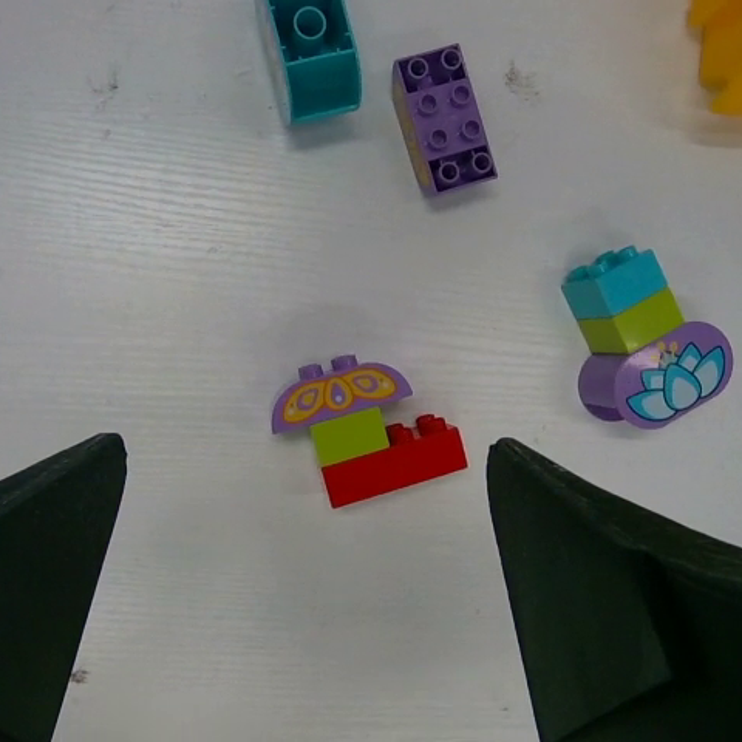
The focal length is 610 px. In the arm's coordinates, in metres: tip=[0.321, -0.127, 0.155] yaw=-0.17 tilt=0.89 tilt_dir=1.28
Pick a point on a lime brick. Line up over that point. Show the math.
Lime brick: pixel (357, 433)
Where the gripper would land: (272, 421)
Error right in the picture ≈ 0.036 m
Error up in the picture ≈ -0.005 m
Picture right, in the arm's axes = (cos(yaw), sin(yaw)) = (cos(-0.17), sin(-0.17)) = (0.986, -0.169)
Picture up, in the arm's axes = (-sin(yaw), cos(yaw)) = (0.169, 0.986)
Move = error right × picture right + error up × picture up = 0.036 × (0.986, -0.169) + (-0.005) × (0.169, 0.986) = (0.035, -0.011) m
Goal = tip + move = (0.321, -0.127) + (0.035, -0.011) = (0.356, -0.138) m
Distance to move = √(0.035² + (-0.011)²) = 0.037 m
Lined up before moving (within 0.02 m)? 0.037 ≥ 0.02, so no
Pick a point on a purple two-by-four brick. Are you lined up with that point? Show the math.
Purple two-by-four brick: pixel (433, 81)
Where the gripper would land: (272, 421)
Error right in the picture ≈ 0.074 m
Error up in the picture ≈ 0.157 m
Picture right, in the arm's axes = (cos(yaw), sin(yaw)) = (cos(-0.17), sin(-0.17)) = (0.986, -0.169)
Picture up, in the arm's axes = (-sin(yaw), cos(yaw)) = (0.169, 0.986)
Move = error right × picture right + error up × picture up = 0.074 × (0.986, -0.169) + 0.157 × (0.169, 0.986) = (0.099, 0.142) m
Goal = tip + move = (0.321, -0.127) + (0.099, 0.142) = (0.420, 0.015) m
Distance to move = √(0.099² + 0.142²) = 0.173 m
Lined up (within 0.02 m)? 0.173 ≥ 0.02, so no
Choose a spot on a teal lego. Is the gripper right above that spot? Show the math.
Teal lego: pixel (309, 45)
Where the gripper would land: (272, 421)
Error right in the picture ≈ 0.013 m
Error up in the picture ≈ 0.153 m
Picture right, in the arm's axes = (cos(yaw), sin(yaw)) = (cos(-0.17), sin(-0.17)) = (0.986, -0.169)
Picture up, in the arm's axes = (-sin(yaw), cos(yaw)) = (0.169, 0.986)
Move = error right × picture right + error up × picture up = 0.013 × (0.986, -0.169) + 0.153 × (0.169, 0.986) = (0.039, 0.149) m
Goal = tip + move = (0.321, -0.127) + (0.039, 0.149) = (0.360, 0.022) m
Distance to move = √(0.039² + 0.149²) = 0.154 m
Lined up (within 0.02 m)? 0.154 ≥ 0.02, so no
